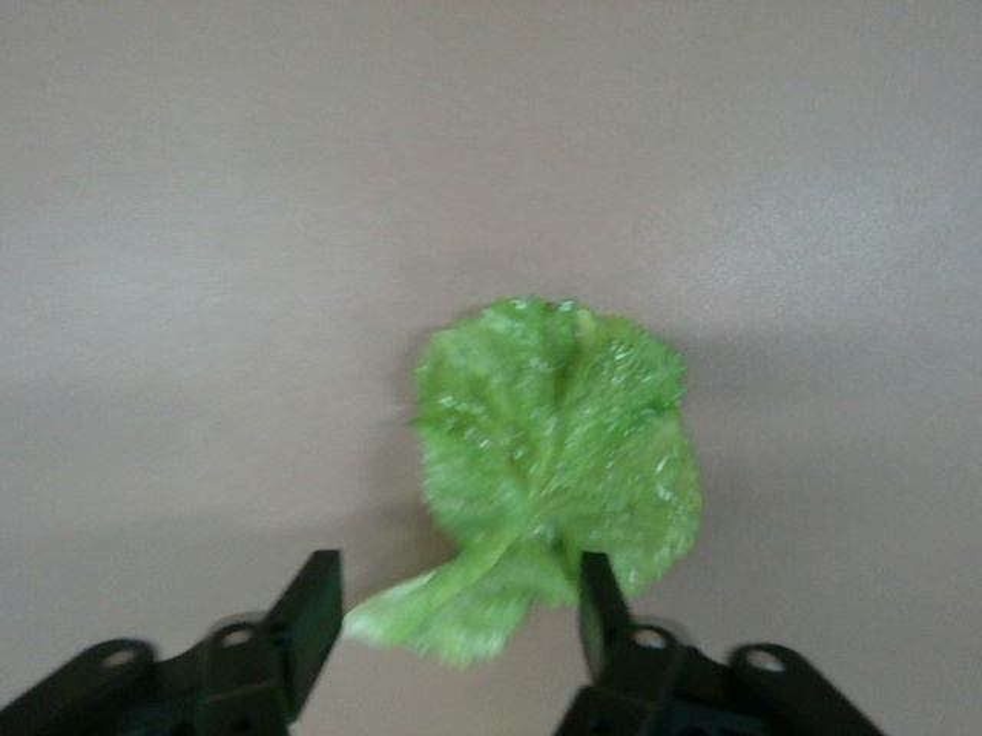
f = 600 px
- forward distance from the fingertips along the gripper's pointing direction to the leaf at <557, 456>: 7 cm.
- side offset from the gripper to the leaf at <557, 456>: Right 3 cm.
